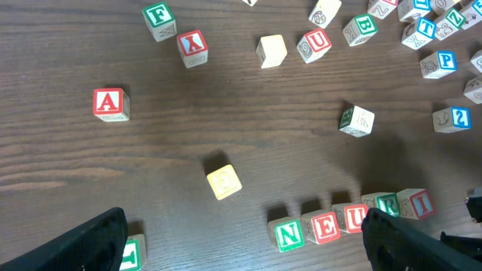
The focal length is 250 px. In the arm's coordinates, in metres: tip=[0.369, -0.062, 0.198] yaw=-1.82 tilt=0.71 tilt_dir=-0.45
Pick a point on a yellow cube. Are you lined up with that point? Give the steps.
Yellow cube: at (223, 181)
Going straight down, the gripper lands at: (210, 204)
Offset right in the picture ≈ 0.011 m
Offset up in the picture ≈ 0.026 m
Picture right, in the arm's axes = (cos(yaw), sin(yaw)) = (cos(-1.82), sin(-1.82)) = (-0.247, -0.969)
Picture up, in the arm's axes = (-sin(yaw), cos(yaw)) = (0.969, -0.247)
Move = offset right × picture right + offset up × picture up = 0.011 × (-0.247, -0.969) + 0.026 × (0.969, -0.247) = (0.022, -0.017) m
New position = tip + move = (0.369, -0.062) + (0.022, -0.017) = (0.391, -0.079) m
Length of the move = √(0.022² + (-0.017)²) = 0.028 m
Lined up (within 0.02 m)? 0.028 ≥ 0.02, so no
